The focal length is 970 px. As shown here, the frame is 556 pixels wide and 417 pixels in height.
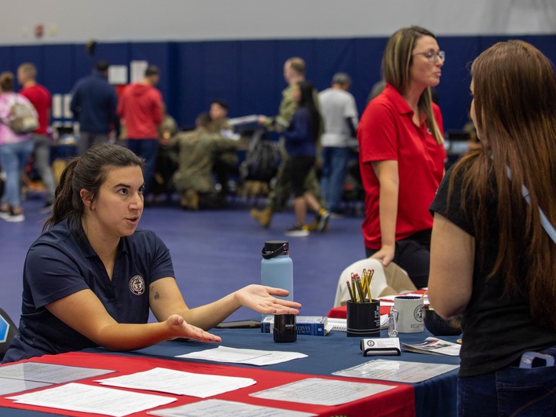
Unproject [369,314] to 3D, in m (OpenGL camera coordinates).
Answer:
(0.27, -0.31, -2.87)

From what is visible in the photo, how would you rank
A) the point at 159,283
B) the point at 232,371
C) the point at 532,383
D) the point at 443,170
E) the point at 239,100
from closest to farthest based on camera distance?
the point at 532,383
the point at 232,371
the point at 159,283
the point at 443,170
the point at 239,100

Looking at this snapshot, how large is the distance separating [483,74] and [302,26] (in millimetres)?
12962

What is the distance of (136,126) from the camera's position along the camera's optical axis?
12.4 m

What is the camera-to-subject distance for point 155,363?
248 centimetres

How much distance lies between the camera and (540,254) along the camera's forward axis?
1865 mm

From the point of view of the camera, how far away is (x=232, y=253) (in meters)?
8.64

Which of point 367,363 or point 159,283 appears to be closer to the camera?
point 367,363

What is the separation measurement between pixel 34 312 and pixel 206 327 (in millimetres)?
506

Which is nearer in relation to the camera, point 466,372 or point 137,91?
point 466,372

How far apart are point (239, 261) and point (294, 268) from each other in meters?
0.57

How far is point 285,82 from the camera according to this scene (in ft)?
47.4

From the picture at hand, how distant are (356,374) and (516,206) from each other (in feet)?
2.23

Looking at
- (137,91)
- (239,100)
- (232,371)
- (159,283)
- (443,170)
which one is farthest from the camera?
(239,100)

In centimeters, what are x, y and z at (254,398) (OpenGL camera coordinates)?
(-5, -41, -208)

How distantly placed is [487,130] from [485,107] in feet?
0.15

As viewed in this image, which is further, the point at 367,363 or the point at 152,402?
the point at 367,363

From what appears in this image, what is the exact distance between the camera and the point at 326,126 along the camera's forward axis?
37.5ft

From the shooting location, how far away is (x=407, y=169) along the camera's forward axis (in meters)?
3.90

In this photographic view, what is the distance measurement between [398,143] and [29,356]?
179cm

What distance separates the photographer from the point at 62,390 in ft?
7.09

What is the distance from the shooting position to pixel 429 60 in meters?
3.81

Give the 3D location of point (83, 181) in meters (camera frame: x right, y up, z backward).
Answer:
(-0.57, 0.08, -2.84)
